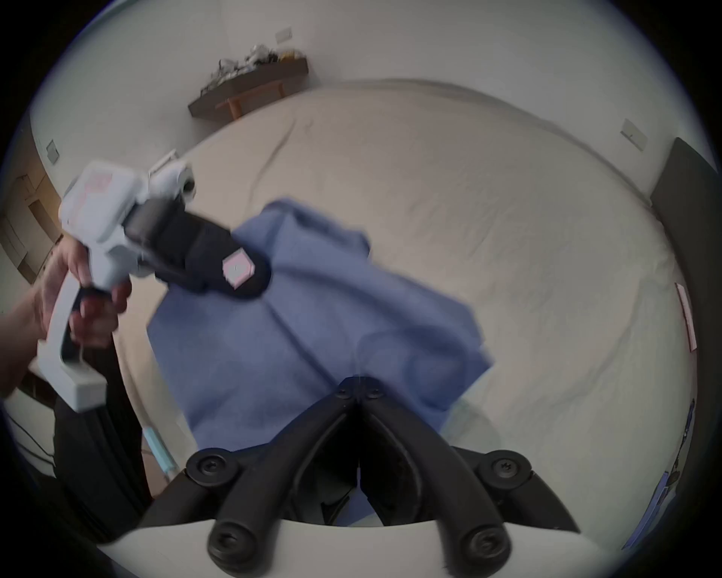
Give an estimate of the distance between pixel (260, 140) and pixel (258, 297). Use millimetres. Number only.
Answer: 471
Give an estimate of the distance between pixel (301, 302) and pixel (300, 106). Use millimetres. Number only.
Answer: 819
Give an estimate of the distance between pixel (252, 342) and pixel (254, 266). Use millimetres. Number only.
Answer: 61
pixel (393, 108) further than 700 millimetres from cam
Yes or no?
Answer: no
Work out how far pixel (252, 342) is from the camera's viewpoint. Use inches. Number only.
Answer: 6.0
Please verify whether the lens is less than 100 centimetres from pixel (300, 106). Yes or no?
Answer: yes
